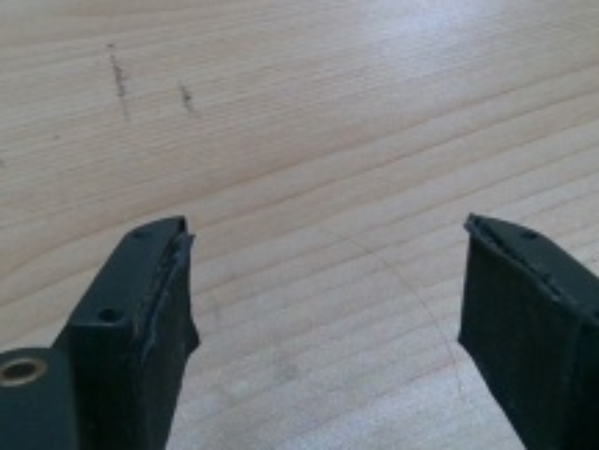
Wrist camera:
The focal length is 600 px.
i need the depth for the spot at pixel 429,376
15.0 centimetres
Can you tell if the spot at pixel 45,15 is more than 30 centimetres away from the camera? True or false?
False
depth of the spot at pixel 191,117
20.0 centimetres
